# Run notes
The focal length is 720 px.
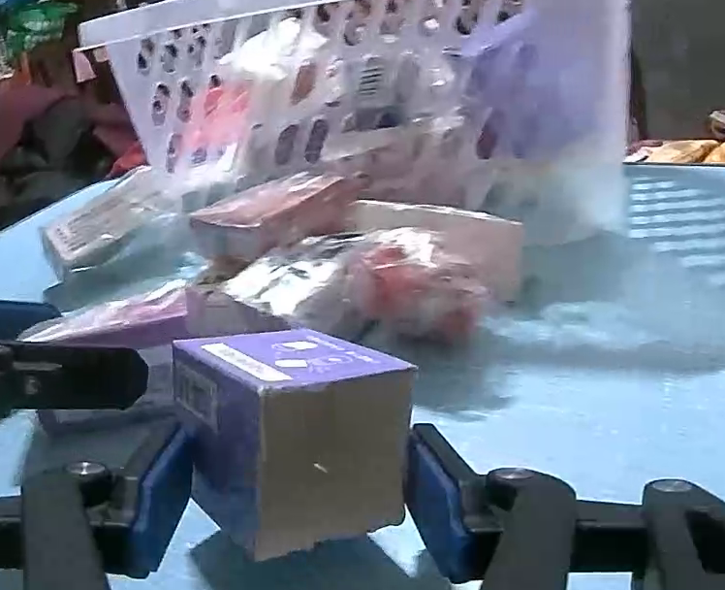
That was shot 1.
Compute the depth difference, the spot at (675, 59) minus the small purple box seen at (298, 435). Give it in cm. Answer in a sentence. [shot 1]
The spot at (675, 59) sits 215.4 centimetres further back.
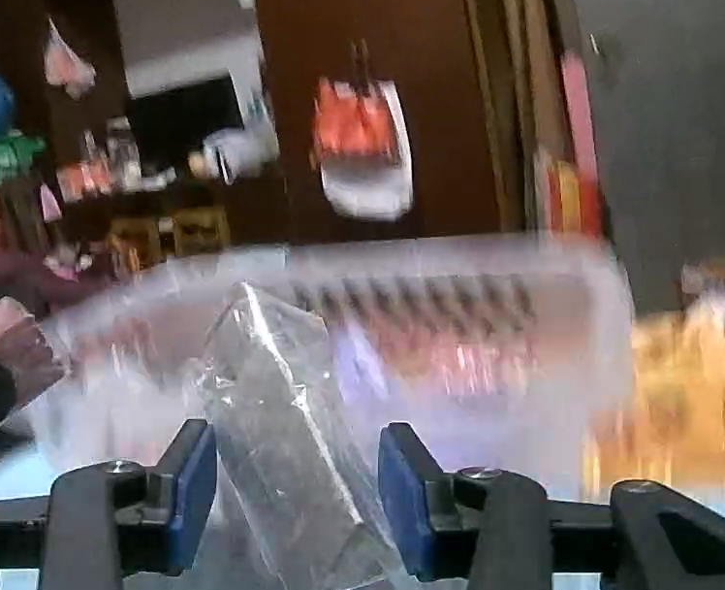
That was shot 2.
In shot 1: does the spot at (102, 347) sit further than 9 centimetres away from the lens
Yes
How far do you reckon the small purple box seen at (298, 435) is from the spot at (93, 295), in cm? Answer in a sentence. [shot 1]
That's roughly 25.7 centimetres.
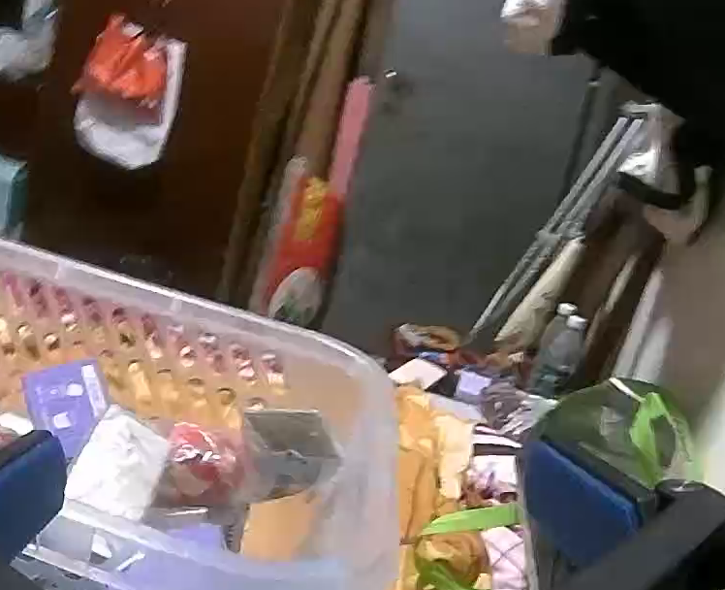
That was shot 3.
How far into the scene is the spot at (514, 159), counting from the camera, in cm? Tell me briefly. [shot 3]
247.2 centimetres.
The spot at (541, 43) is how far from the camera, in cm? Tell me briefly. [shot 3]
About 102.5 centimetres.
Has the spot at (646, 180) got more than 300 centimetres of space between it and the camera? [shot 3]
No
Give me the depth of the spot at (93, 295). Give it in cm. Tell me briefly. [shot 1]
Maybe 34.4 centimetres.
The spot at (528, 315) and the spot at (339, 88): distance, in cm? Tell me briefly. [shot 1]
About 12.3 centimetres, straight-line.
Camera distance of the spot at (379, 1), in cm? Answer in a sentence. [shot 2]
The camera is 224.8 centimetres from the spot at (379, 1).
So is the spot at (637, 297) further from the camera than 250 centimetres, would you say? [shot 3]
No
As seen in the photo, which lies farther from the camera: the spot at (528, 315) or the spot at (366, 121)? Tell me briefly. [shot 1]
Looks like the spot at (366, 121).
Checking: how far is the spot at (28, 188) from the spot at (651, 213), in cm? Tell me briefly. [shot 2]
Roughly 251.5 centimetres.
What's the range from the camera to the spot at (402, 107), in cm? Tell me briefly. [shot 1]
29.3 centimetres, roughly.
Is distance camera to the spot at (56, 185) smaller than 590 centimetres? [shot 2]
Yes
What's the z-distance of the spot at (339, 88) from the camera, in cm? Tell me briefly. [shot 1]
29.7 centimetres from the camera.
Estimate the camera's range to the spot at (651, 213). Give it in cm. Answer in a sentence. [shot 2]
It's roughly 238.8 centimetres from the lens.
